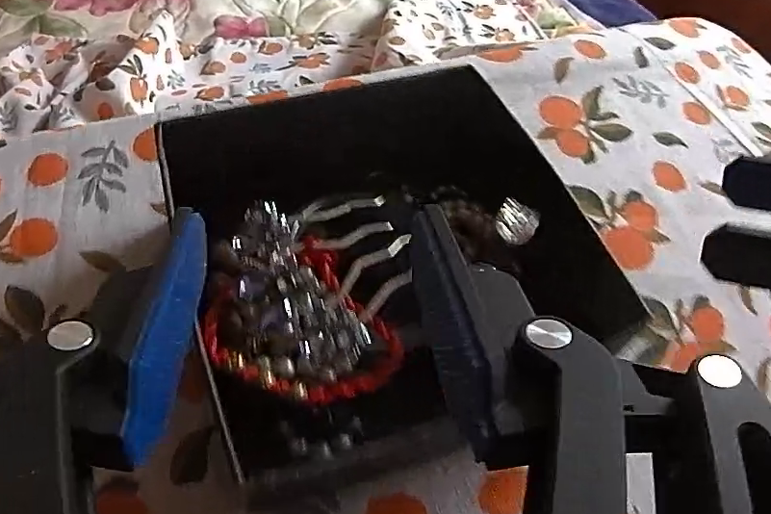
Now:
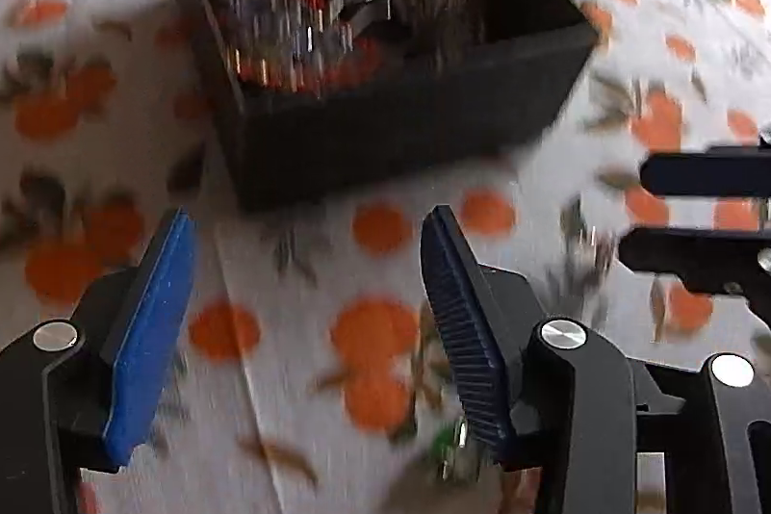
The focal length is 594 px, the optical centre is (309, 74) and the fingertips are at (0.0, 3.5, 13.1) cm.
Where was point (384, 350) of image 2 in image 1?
out of view
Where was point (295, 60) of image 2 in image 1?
[304, 371]
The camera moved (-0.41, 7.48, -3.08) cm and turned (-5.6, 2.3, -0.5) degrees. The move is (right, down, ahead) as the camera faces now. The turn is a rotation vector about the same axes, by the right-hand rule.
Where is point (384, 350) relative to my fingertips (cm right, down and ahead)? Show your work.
Match in image 1: out of view, so can't triangulate
Estimated depth ≈ 16.2 cm
Right of the camera ≈ 2.2 cm
Down from the camera ≈ 8.2 cm
From the fingertips = (right, down, depth) - fingertips = (2.2, 8.2, 16.2) - (0.0, 3.5, 13.1) = (2.2, 4.7, 3.1) cm
Between the fingers? no
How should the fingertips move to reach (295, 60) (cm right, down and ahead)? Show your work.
Match in image 1: (304, 371)
Lens distortion: too large to triangulate
Estimated depth ≈ 20.2 cm
Right of the camera = (x - centre x) · depth / focal length = (295 - 309) · 20.2 / 594 = -0.5 cm
Down from the camera = (y - centre y) · depth / focal length = (60 - 74) · 20.2 / 594 = -0.5 cm
From the fingertips = (right, down, depth) - fingertips = (-0.5, -0.5, 20.2) - (0.0, 3.5, 13.1) = (-0.5, -4.0, 7.1) cm
Between the fingers? no
